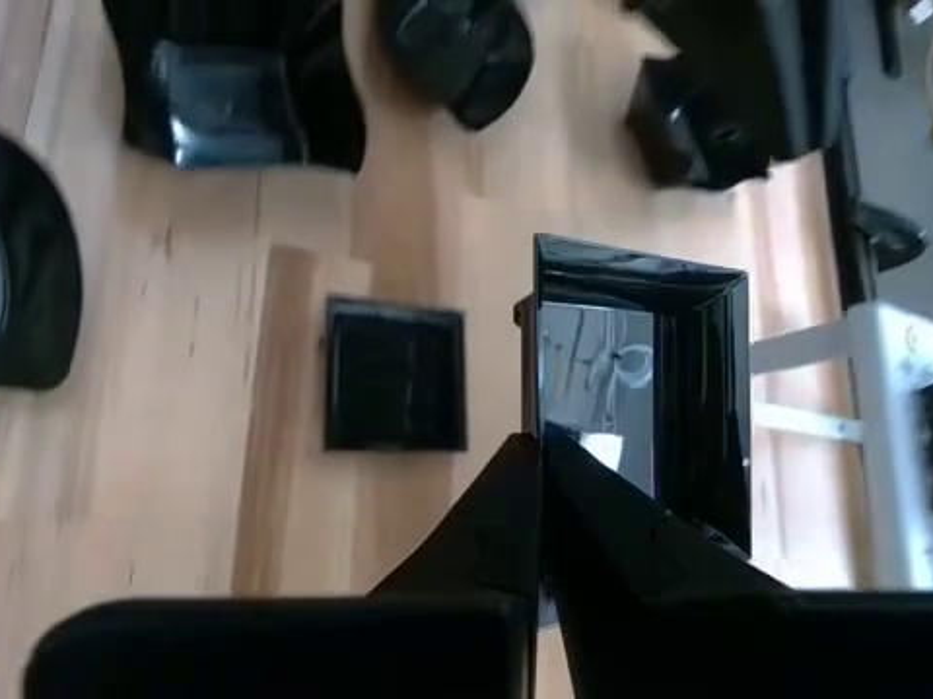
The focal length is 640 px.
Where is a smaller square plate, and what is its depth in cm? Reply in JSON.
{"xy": [399, 375], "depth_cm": 26.7}
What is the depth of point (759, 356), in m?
0.270
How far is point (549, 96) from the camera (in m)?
0.366
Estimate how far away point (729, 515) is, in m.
0.118
